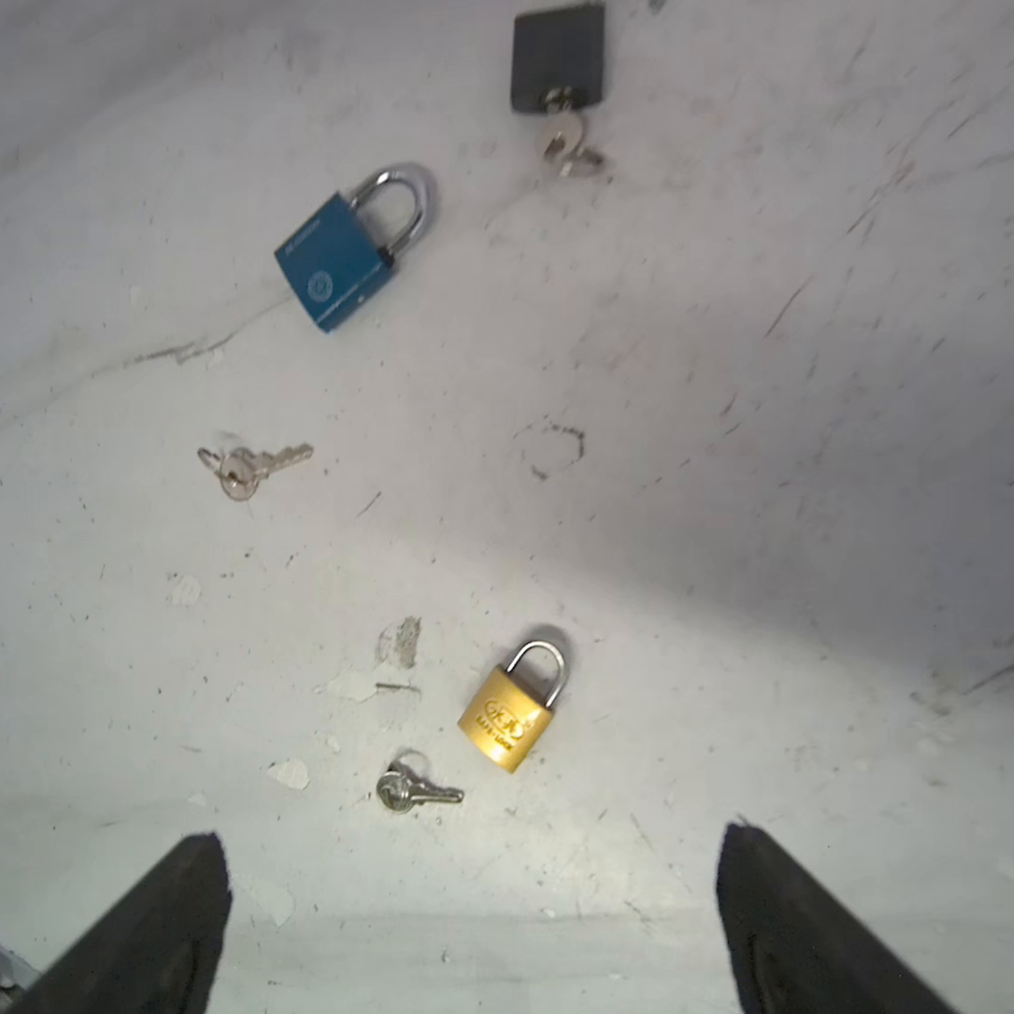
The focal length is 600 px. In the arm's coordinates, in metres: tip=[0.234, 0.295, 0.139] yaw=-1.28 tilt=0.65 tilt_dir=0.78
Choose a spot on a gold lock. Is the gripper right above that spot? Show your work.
Gold lock: at (509, 720)
Where the gripper would land: (576, 707)
Gap right in the picture ≈ -0.020 m
Gap up in the picture ≈ -0.003 m
Picture right, in the arm's axes = (cos(yaw), sin(yaw)) = (cos(-1.28), sin(-1.28)) = (0.287, -0.958)
Picture up, in the arm's axes = (-sin(yaw), cos(yaw)) = (0.958, 0.287)
Move = gap right · picture right + gap up · picture up = -0.020 · (0.287, -0.958) + (-0.003) · (0.958, 0.287) = (-0.009, 0.018) m
Goal = tip + move = (0.234, 0.295) + (-0.009, 0.018) = (0.225, 0.313) m
Distance to move = √((-0.009)² + 0.018²) = 0.02012 m
Lined up (within 0.02 m)? 0.02012 ≥ 0.02, so no
